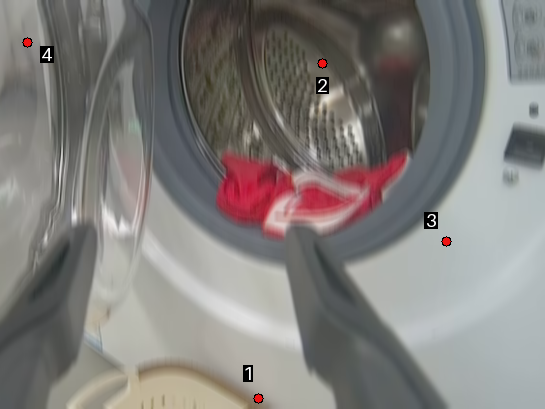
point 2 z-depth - 77cm
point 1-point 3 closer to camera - Point 3
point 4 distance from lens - 24cm
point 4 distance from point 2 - 59cm
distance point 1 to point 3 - 28cm
